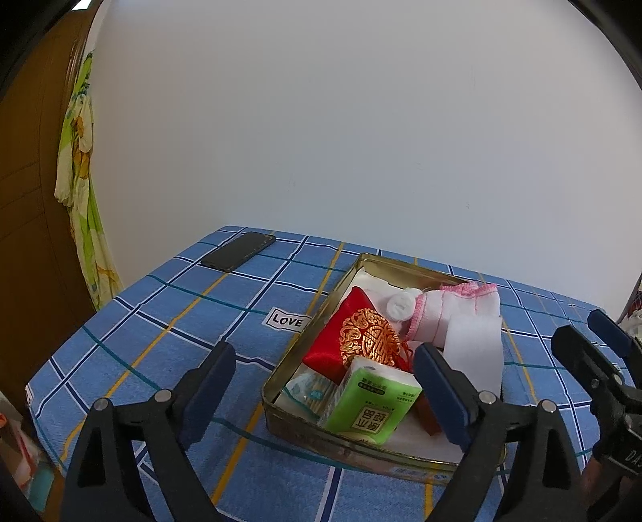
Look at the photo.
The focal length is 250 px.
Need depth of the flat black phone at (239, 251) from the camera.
Looks like 39.3cm.
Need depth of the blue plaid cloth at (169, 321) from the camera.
Looks like 24.2cm.
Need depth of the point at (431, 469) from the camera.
Looks like 10.2cm.
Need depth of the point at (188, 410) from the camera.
Looks like 6.4cm.
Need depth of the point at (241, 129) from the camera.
Looks like 42.8cm.
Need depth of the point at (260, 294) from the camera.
Looks like 30.6cm.
